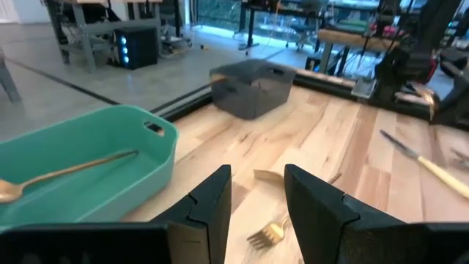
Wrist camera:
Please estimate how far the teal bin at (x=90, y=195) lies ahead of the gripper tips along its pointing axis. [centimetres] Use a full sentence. The gripper's remaining advance to be level with the teal bin at (x=90, y=195) is 16.8 centimetres.
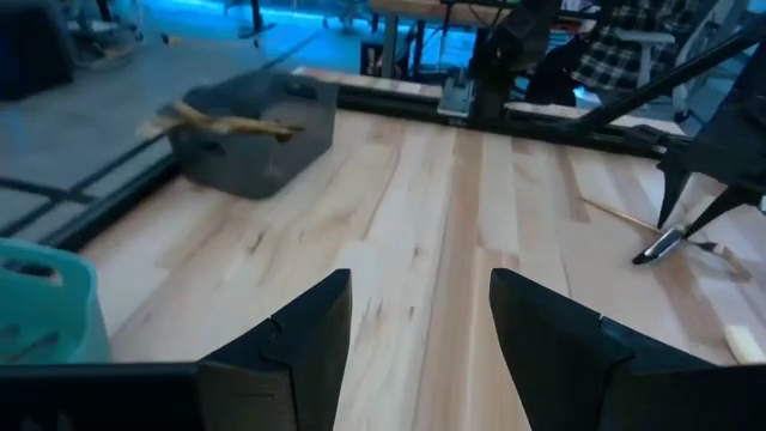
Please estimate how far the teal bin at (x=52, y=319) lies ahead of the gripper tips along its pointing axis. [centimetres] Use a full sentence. The gripper's remaining advance to be level with the teal bin at (x=52, y=319) is 12.9 centimetres.
